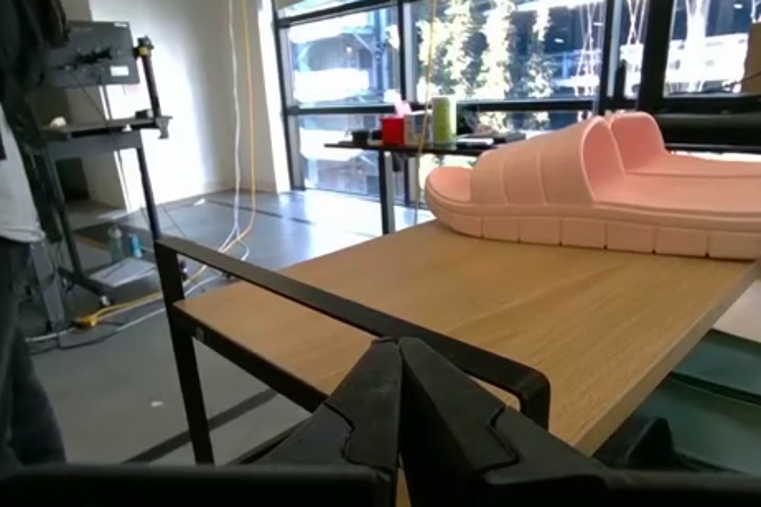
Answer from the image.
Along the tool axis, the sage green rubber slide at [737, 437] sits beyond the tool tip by 187 mm.
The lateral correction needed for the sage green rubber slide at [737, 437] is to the right.
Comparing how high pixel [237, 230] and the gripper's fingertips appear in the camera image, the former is higher.
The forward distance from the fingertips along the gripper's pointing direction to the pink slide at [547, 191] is 193 mm.
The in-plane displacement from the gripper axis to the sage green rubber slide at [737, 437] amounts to 239 mm to the right and 160 mm down.
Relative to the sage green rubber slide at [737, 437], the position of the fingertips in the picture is higher.
